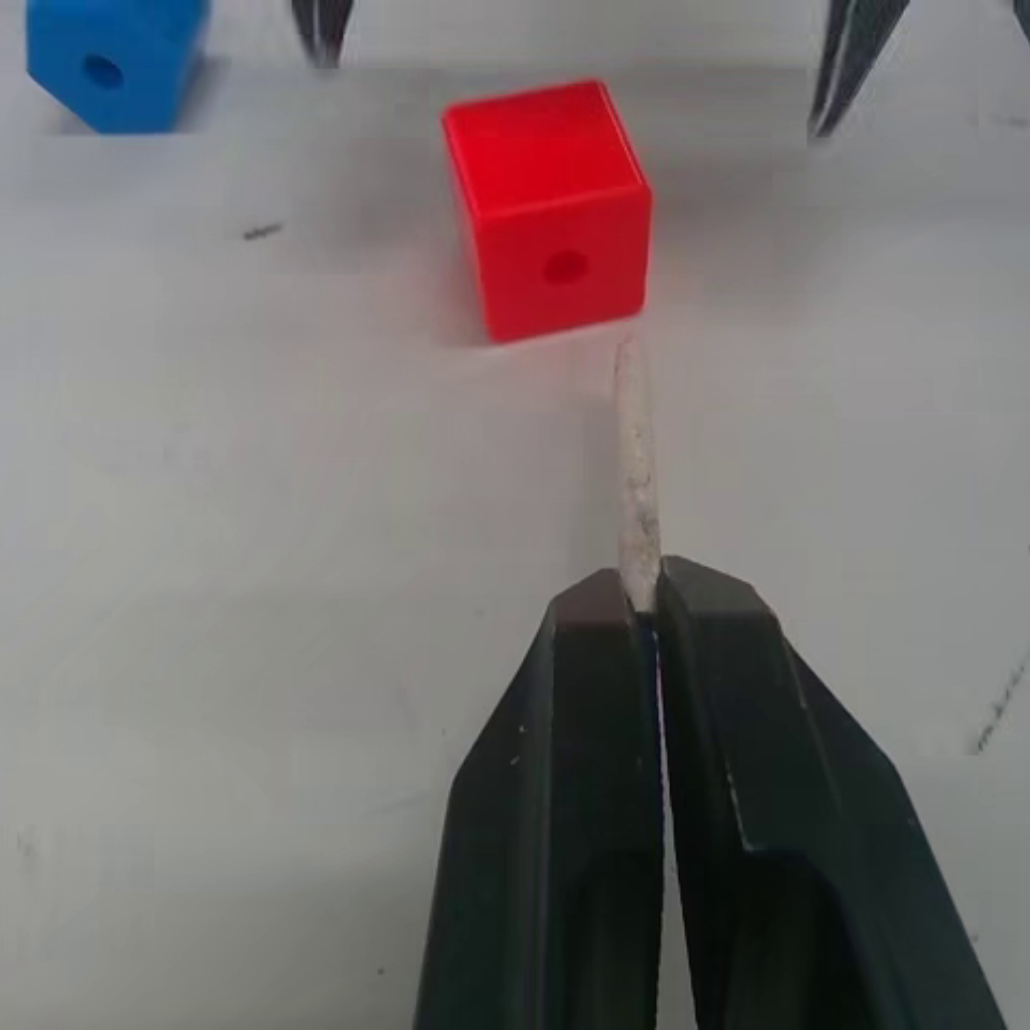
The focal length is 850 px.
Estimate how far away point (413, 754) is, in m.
0.112
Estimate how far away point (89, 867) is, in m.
0.106
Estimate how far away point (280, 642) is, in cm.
12.1
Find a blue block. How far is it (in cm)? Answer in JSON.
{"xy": [116, 59], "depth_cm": 17.0}
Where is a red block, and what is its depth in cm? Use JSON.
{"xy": [554, 194], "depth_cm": 12.8}
